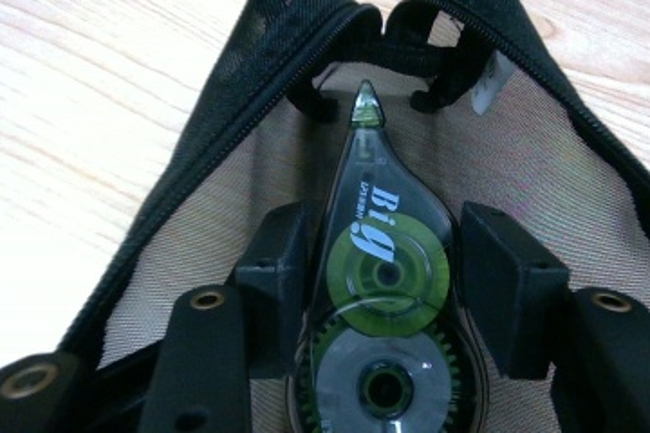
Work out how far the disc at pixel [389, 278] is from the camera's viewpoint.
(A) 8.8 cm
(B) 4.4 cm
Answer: A
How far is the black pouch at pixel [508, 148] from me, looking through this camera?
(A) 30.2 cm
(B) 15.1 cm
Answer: B
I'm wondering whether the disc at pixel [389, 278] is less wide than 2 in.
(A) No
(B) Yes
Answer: B
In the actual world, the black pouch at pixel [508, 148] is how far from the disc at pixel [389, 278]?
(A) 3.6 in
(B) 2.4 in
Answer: A
